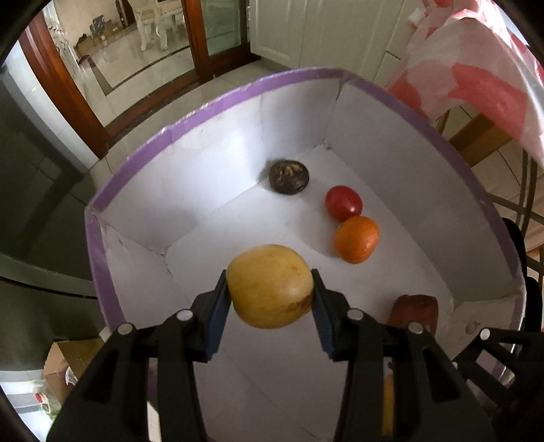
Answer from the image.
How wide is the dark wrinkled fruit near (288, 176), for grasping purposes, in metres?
Just about 0.042m.
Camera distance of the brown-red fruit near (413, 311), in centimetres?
I'd say 13.7cm.
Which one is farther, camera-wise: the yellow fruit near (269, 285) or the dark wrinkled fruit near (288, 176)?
The dark wrinkled fruit, it's more distant.
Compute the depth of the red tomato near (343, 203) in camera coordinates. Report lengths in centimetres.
18.9cm, roughly.
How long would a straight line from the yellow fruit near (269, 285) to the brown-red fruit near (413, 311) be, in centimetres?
14.0cm
